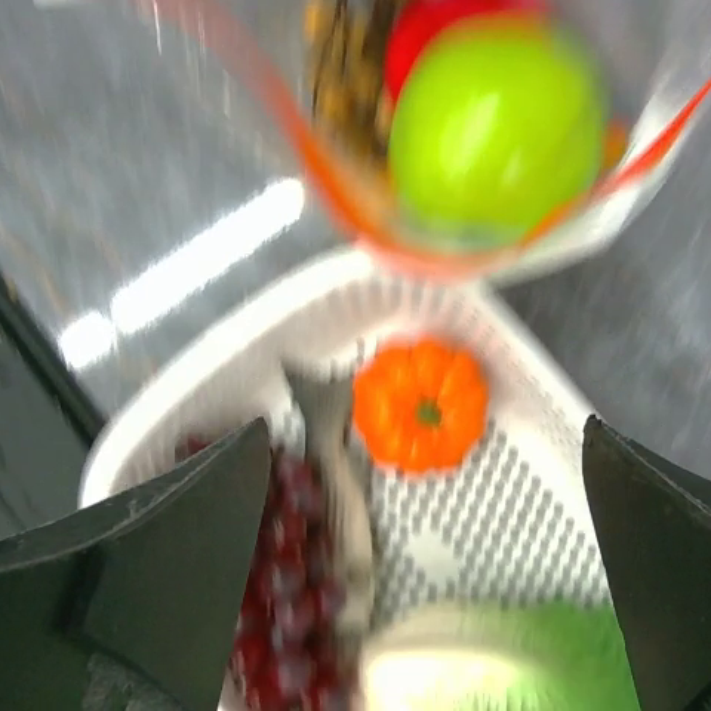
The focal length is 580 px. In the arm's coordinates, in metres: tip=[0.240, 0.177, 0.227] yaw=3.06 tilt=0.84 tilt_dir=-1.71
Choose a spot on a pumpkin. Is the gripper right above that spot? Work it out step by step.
Pumpkin: at (421, 393)
Where the gripper would land: (407, 386)
Error right in the image ≈ 0.007 m
Error up in the image ≈ -0.003 m
Image right, in the arm's axes = (cos(yaw), sin(yaw)) = (cos(3.06), sin(3.06)) = (-0.997, 0.082)
Image up, in the arm's axes = (-sin(yaw), cos(yaw)) = (-0.082, -0.997)
Move = error right × image right + error up × image up = 0.007 × (-0.997, 0.082) + (-0.003) × (-0.082, -0.997) = (-0.007, 0.004) m
Goal = tip + move = (0.240, 0.177) + (-0.007, 0.004) = (0.233, 0.181) m
Distance to move = √((-0.007)² + 0.004²) = 0.008 m
Lined up (within 0.02 m)? 0.008 < 0.02, so yes
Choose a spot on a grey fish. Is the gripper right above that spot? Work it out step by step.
Grey fish: at (325, 400)
Where the gripper would land: (407, 386)
Error right in the image ≈ -0.048 m
Error up in the image ≈ -0.012 m
Image right, in the arm's axes = (cos(yaw), sin(yaw)) = (cos(3.06), sin(3.06)) = (-0.997, 0.082)
Image up, in the arm's axes = (-sin(yaw), cos(yaw)) = (-0.082, -0.997)
Move = error right × image right + error up × image up = -0.048 × (-0.997, 0.082) + (-0.012) × (-0.082, -0.997) = (0.049, 0.008) m
Goal = tip + move = (0.240, 0.177) + (0.049, 0.008) = (0.289, 0.185) m
Distance to move = √(0.049² + 0.008²) = 0.050 m
Lined up (within 0.02 m)? 0.050 ≥ 0.02, so no
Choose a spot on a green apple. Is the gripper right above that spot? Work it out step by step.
Green apple: at (499, 119)
Where the gripper would land: (407, 386)
Error right in the image ≈ 0.026 m
Error up in the image ≈ 0.094 m
Image right, in the arm's axes = (cos(yaw), sin(yaw)) = (cos(3.06), sin(3.06)) = (-0.997, 0.082)
Image up, in the arm's axes = (-sin(yaw), cos(yaw)) = (-0.082, -0.997)
Move = error right × image right + error up × image up = 0.026 × (-0.997, 0.082) + 0.094 × (-0.082, -0.997) = (-0.034, -0.092) m
Goal = tip + move = (0.240, 0.177) + (-0.034, -0.092) = (0.206, 0.085) m
Distance to move = √((-0.034)² + (-0.092)²) = 0.098 m
Lined up (within 0.02 m)? 0.098 ≥ 0.02, so no
